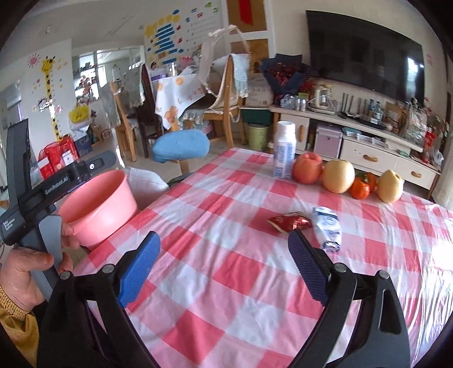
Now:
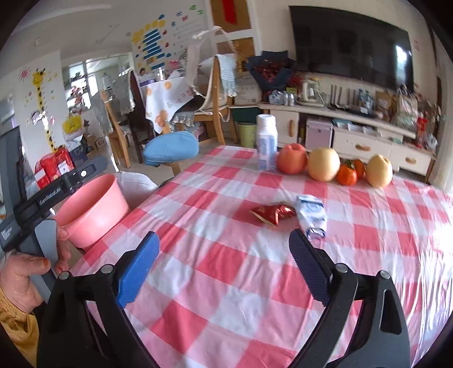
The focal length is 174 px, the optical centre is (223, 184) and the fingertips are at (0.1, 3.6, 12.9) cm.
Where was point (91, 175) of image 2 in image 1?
[99, 169]
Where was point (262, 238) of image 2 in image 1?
[278, 248]
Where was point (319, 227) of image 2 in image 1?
[334, 240]
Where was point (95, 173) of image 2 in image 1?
[103, 167]
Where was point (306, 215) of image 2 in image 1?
[323, 228]
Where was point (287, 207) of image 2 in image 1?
[303, 218]
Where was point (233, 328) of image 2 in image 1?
[249, 339]
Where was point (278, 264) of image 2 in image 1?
[294, 276]
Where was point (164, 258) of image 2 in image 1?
[177, 265]
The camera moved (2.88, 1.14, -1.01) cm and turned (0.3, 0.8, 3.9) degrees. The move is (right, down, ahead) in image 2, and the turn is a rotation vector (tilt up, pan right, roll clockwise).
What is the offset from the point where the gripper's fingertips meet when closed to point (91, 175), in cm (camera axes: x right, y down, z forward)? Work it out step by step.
Same point in image 1: (99, 169)
Lens distortion: too large to triangulate
Estimated depth ≈ 14.5 cm
Right of the camera ≈ -14.2 cm
Down from the camera ≈ -1.0 cm
Offset = (right, down, depth) - fingertips = (-14.2, -1.0, 14.5) - (0.1, 3.6, 12.9) = (-14.3, -4.6, 1.6) cm
Between the fingers? no
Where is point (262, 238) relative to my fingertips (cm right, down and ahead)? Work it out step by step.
Same point in image 1: (278, 248)
Lens distortion: too large to triangulate
Estimated depth ≈ 25.9 cm
Right of the camera ≈ 6.0 cm
Down from the camera ≈ 8.4 cm
Offset = (right, down, depth) - fingertips = (6.0, 8.4, 25.9) - (0.1, 3.6, 12.9) = (5.9, 4.8, 13.0) cm
Between the fingers? no
